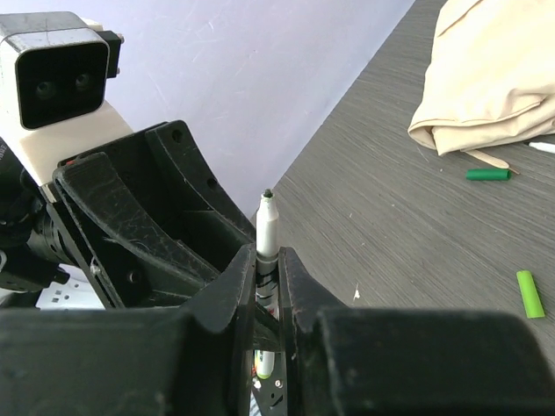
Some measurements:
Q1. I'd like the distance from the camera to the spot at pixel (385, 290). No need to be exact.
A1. 415 millimeters

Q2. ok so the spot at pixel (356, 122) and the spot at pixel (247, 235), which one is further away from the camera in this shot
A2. the spot at pixel (356, 122)

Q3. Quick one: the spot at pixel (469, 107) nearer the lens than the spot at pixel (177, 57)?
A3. yes

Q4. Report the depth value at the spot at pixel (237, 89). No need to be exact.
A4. 651 millimeters

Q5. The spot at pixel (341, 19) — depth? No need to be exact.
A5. 659 millimeters

